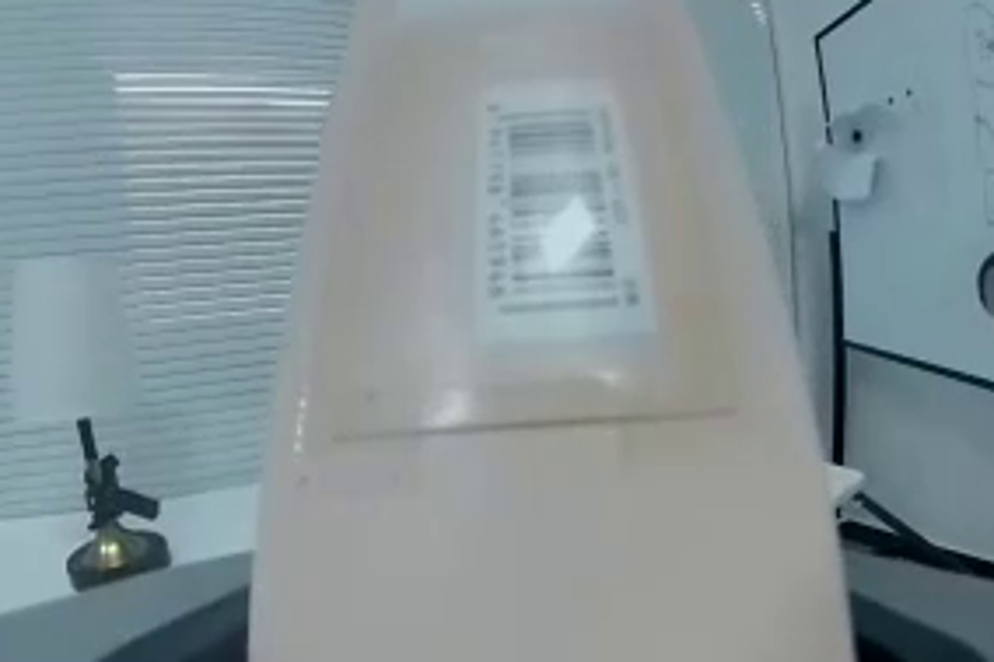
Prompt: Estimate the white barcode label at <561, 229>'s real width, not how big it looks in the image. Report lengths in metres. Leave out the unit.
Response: 0.028

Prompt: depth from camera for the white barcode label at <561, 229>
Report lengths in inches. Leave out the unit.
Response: 3.7

